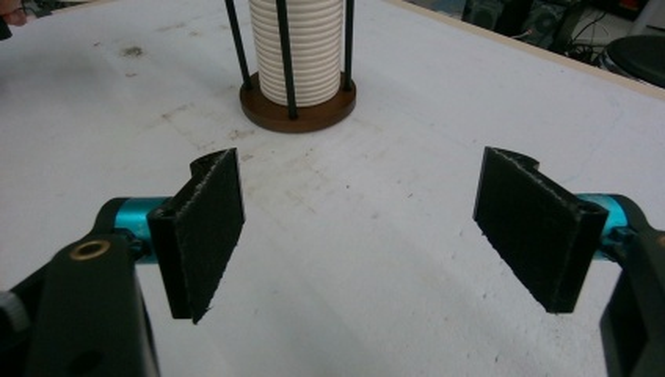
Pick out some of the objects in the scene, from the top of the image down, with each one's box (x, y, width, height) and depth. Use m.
- white ribbed lamp: [226, 0, 130, 132]; 0.276 m
- black speaker: [521, 0, 47, 49]; 1.370 m
- black round stool: [599, 35, 66, 53]; 0.835 m

